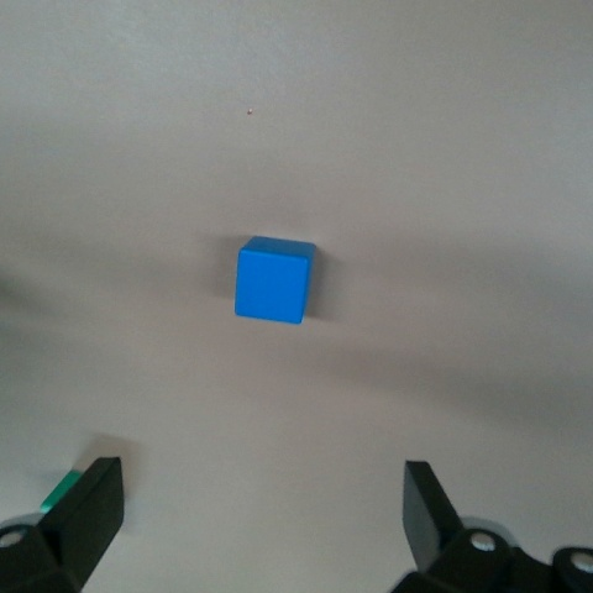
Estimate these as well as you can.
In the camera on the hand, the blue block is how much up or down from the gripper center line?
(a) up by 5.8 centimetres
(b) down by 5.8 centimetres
a
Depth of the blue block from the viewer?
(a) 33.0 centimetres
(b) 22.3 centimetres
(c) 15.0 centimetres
a
